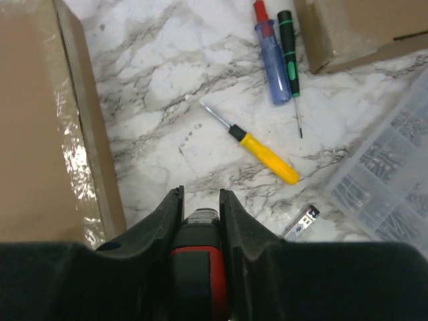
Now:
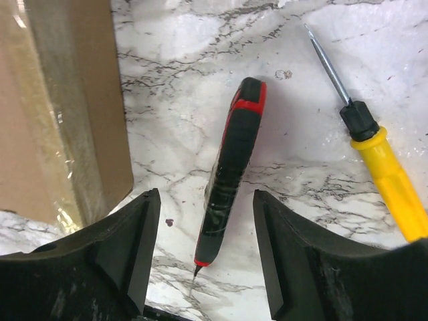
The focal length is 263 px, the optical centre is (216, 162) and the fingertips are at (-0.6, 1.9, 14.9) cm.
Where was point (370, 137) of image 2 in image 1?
[244, 136]
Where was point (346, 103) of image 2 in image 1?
[228, 127]
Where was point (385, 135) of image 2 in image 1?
[251, 135]
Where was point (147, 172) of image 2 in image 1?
[135, 211]
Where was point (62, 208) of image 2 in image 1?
[90, 227]
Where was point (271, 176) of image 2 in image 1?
[211, 181]
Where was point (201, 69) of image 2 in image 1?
[157, 135]
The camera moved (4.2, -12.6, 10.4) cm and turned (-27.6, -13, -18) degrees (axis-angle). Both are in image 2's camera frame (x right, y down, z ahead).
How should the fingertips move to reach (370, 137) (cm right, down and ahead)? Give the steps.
Match in image 1: (244, 136)
Lens distortion: small
Corrected for the turn = (244, 136) rotated by (27.6, 13, 18) degrees = (350, 10)
Shift in y = 10 − 137 = -127 px
Pixels from centre = 10 − 162 = -152 px
Depth = (focal length × move down − pixels from centre × move ahead) / shift = (263 × (-12.6) − (-152) × 10.4) / (-127) = (-3313.8 − (-1580.8)) / (-127) = -1733 / (-127) = 13.6 cm
Right of the camera = (x − centre x) × depth / focal length = (370 − 216) × 13.6 / 263 = 8.0 cm
Down from the camera = (y − centre y) × depth / focal length = (137 − 162) × 13.6 / 263 = -1.3 cm
From the fingertips = (right, down, depth) − fingertips = (8.0, -1.3, 13.6) − (-0.6, 1.9, 14.9) = (8.6, -3.2, -1.3) cm
Between the fingers? no
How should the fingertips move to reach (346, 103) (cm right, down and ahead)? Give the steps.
Match in image 1: (228, 127)
Lens distortion: small
Corrected for the turn = (228, 127) rotated by (27.6, 13, 18) degrees = (336, -8)
Shift in y = -8 − 103 = -111 px
Pixels from centre = -8 − 162 = -170 px
Depth = (focal length × move down − pixels from centre × move ahead) / shift = (263 × (-12.6) − (-170) × 10.4) / (-111) = (-3313.8 − (-1768)) / (-111) = -1545.8 / (-111) = 13.9 cm
Right of the camera = (x − centre x) × depth / focal length = (346 − 216) × 13.9 / 263 = 6.9 cm
Down from the camera = (y − centre y) × depth / focal length = (103 − 162) × 13.9 / 263 = -3.1 cm
From the fingertips = (right, down, depth) − fingertips = (6.9, -3.1, 13.9) − (-0.6, 1.9, 14.9) = (7.5, -5.0, -1.0) cm
Between the fingers? no
